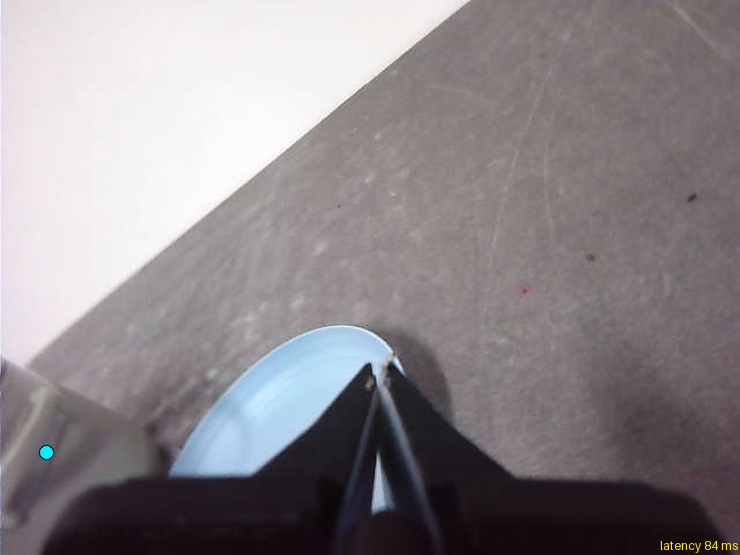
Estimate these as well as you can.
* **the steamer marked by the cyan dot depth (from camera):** 27cm.
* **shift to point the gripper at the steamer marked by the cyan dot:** Left by 17cm / down by 11cm.
